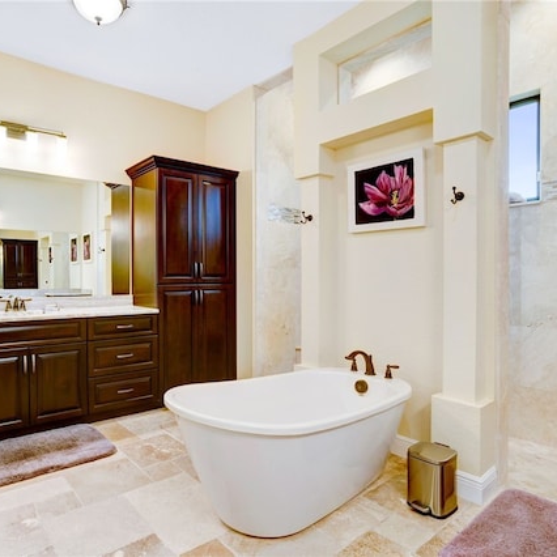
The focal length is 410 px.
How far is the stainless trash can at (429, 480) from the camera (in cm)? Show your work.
Endpoints: (432, 441), (432, 517)
Real size ~ 37.0 cm
Size in the image = 517 - 441 = 76 px
Depth = focal length * real size / size in the image = 410 * 37.0 / 76 = 199.6 cm
